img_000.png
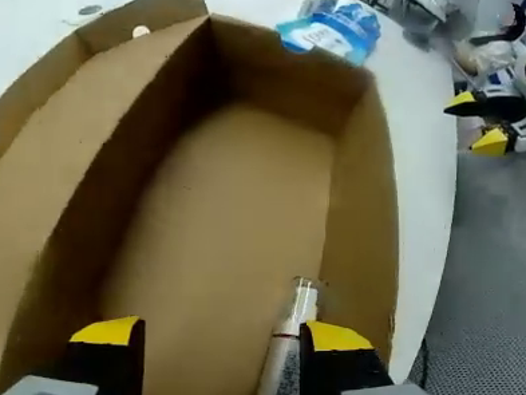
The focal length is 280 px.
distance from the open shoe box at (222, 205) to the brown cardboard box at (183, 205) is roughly 3 centimetres
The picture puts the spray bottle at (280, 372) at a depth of 14 centimetres.
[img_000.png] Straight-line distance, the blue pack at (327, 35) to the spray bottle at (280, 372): 40 centimetres.
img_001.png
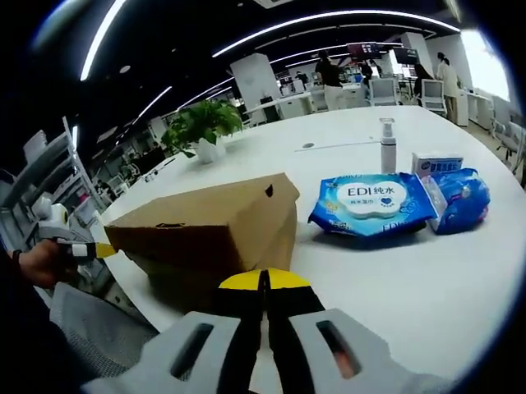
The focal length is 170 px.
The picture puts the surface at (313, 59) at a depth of 471 centimetres.
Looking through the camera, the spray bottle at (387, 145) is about 23 centimetres away.
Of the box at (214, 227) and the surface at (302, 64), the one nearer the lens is the box at (214, 227).
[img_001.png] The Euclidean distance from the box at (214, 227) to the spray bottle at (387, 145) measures 29 centimetres.
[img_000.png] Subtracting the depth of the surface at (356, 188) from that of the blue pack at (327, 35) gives 15 centimetres.
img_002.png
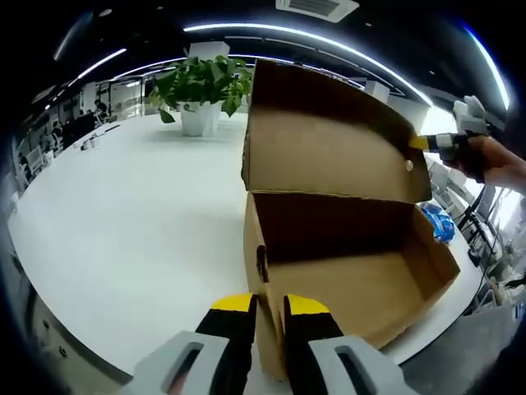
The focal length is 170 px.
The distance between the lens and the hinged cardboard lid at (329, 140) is 20 centimetres.
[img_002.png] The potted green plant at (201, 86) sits 36 centimetres from the camera.
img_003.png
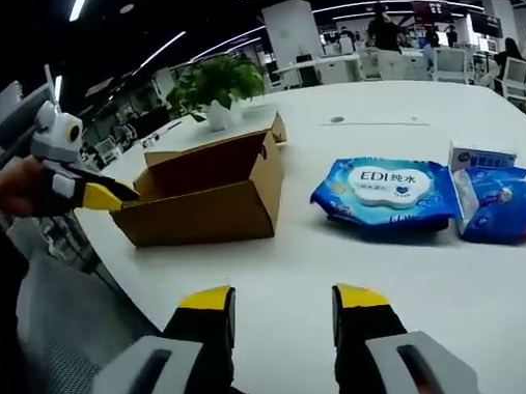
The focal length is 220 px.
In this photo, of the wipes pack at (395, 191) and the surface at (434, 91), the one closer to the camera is the wipes pack at (395, 191).
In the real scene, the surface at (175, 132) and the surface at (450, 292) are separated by 138 centimetres, point to point.
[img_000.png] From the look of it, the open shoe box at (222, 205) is 21 centimetres from the camera.
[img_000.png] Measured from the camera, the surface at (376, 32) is 42 centimetres away.
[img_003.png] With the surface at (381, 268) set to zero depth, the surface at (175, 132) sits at 102 centimetres.
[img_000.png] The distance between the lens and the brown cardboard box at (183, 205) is 20 centimetres.
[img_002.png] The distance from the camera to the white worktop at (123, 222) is 20 centimetres.
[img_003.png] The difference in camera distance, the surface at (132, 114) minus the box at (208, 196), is 493 centimetres.
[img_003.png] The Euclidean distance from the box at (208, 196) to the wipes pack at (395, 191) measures 23 centimetres.
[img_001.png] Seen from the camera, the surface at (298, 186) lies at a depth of 37 centimetres.
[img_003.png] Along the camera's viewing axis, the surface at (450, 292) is 14 centimetres out.
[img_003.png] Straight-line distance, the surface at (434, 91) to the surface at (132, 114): 672 centimetres.
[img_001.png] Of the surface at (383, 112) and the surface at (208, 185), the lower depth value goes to the surface at (208, 185).
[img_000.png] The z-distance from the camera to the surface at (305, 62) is 22 centimetres.
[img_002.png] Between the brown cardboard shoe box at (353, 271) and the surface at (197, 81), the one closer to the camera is the brown cardboard shoe box at (353, 271).
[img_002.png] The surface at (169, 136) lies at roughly 50 centimetres from the camera.
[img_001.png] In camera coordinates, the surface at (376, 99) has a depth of 180 centimetres.
